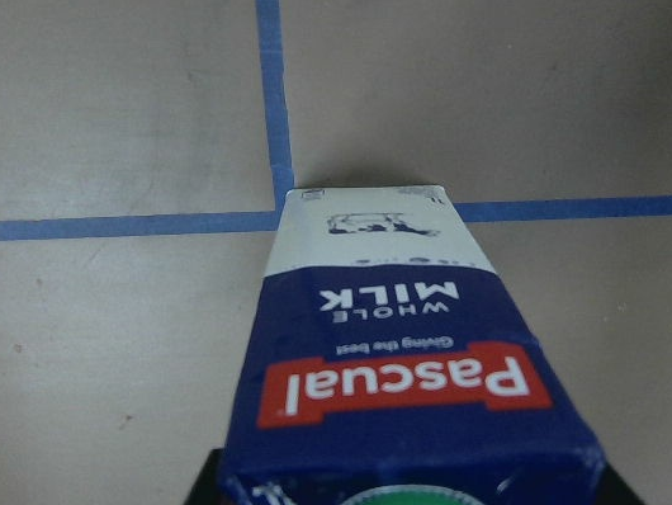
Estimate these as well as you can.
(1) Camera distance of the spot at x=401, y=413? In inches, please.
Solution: 4.5 inches
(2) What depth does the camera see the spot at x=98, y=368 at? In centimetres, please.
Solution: 31.3 centimetres
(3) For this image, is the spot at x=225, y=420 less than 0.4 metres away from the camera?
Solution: yes
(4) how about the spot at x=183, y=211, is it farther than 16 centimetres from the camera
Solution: yes
